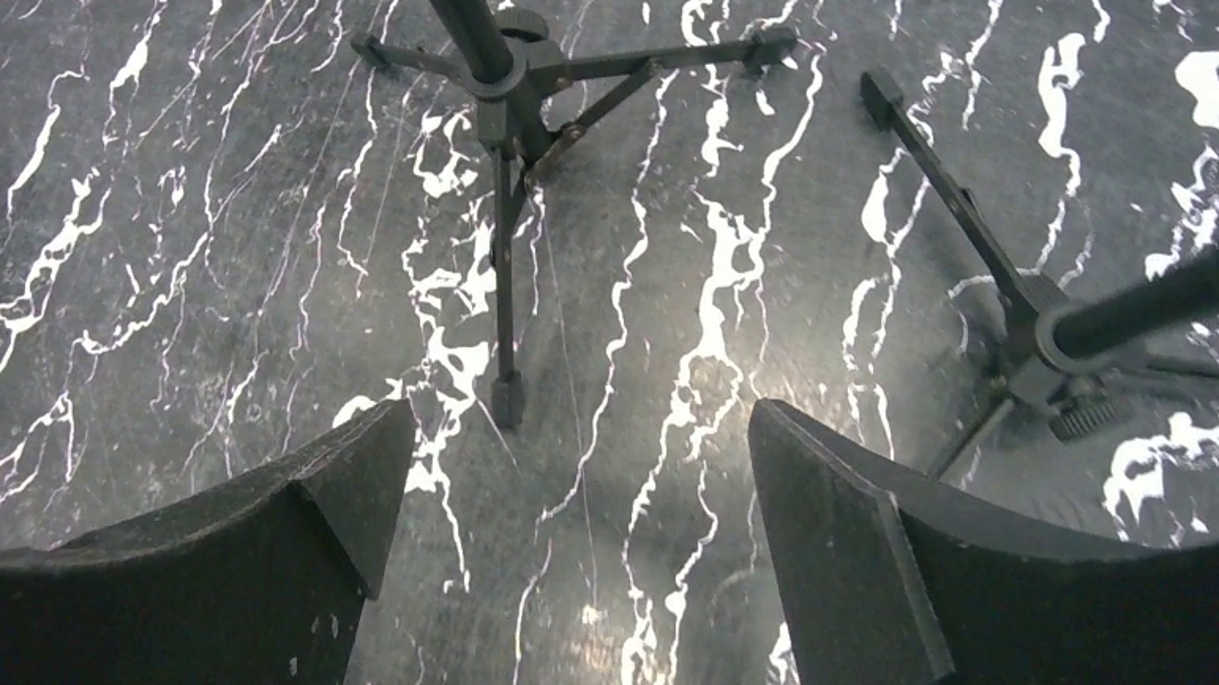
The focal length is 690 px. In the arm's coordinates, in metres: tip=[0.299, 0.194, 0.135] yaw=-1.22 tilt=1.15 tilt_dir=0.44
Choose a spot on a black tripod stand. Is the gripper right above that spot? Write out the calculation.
Black tripod stand: at (1072, 357)
Spot straight below the gripper: (628, 451)
Offset right in the image ≈ 0.139 m
Offset up in the image ≈ 0.019 m
Image right, in the arm's axes = (cos(yaw), sin(yaw)) = (cos(-1.22), sin(-1.22)) = (0.344, -0.939)
Image up, in the arm's axes = (-sin(yaw), cos(yaw)) = (0.939, 0.344)
Move = offset right * image right + offset up * image up = 0.139 * (0.344, -0.939) + 0.019 * (0.939, 0.344) = (0.066, -0.124) m
New position = tip + move = (0.299, 0.194) + (0.066, -0.124) = (0.365, 0.070) m
Length of the move = sqrt(0.066^2 + (-0.124)^2) = 0.140 m
Lined up (within 0.02 m)? 0.140 >= 0.02, so no
